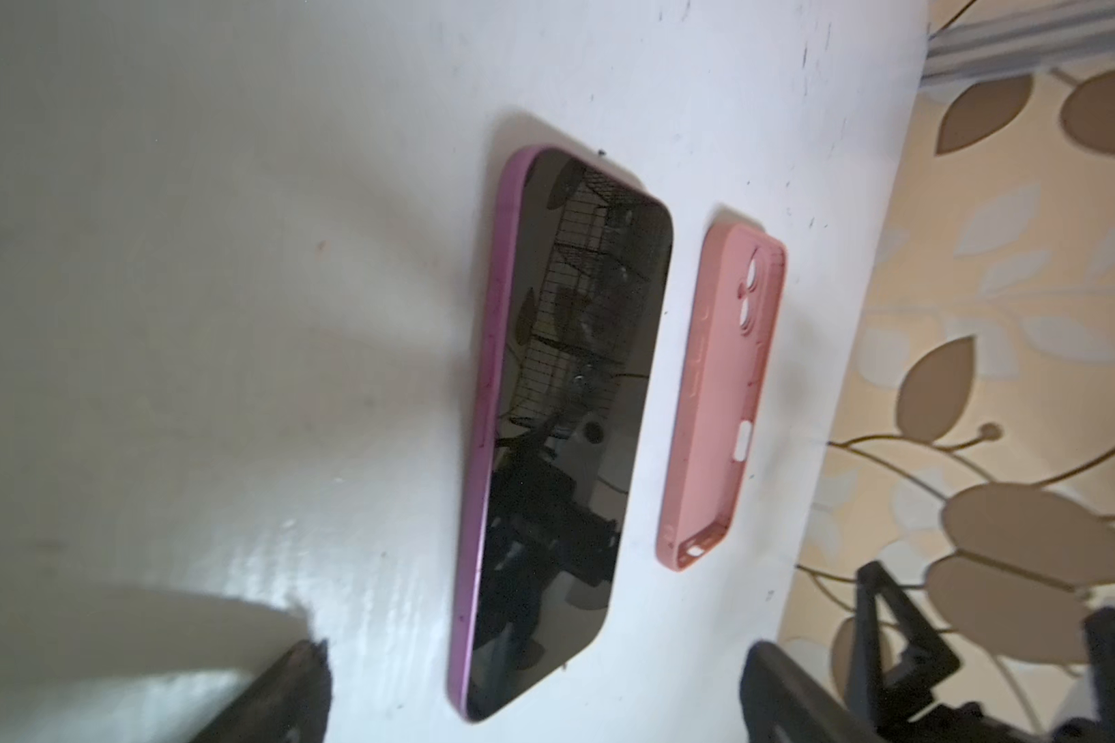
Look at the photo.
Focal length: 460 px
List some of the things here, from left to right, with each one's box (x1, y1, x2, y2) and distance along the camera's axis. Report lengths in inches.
1. pink smartphone: [449, 146, 673, 720], 5.0 in
2. pink phone case: [449, 145, 548, 714], 4.2 in
3. pink phone case: [657, 220, 787, 571], 8.7 in

